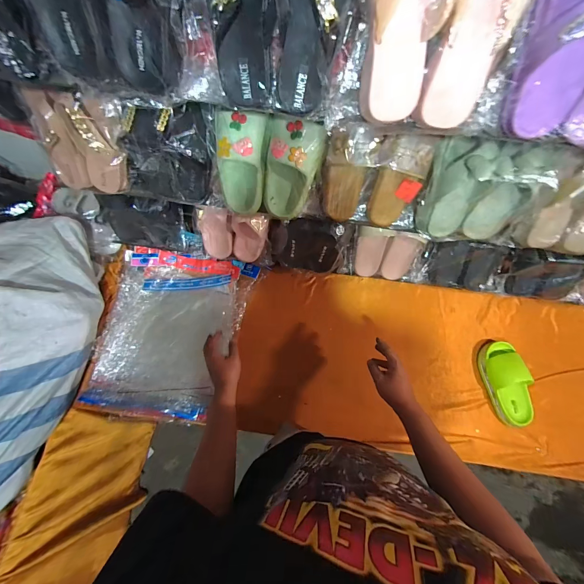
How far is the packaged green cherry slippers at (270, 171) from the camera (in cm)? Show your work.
Edge pixels: (216, 161), (321, 161)
Physical size across the line of sight ~ 20.7 cm
Apparent size = 321 - 216 = 105 px
Focal length ~ 290 px
Depth = focal length * physical size / apparent size = 290 * 20.7 / 105 = 57.2 cm
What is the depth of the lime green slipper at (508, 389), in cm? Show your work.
Edge pixels: (491, 340), (527, 426)
Physical size across the line of sight ~ 26.7 cm
Apparent size = sqrt((527 - 491)**2 + (426 - 340)**2) = 93 px
Depth = focal length * physical size / apparent size = 290 * 26.7 / 93 = 83.3 cm
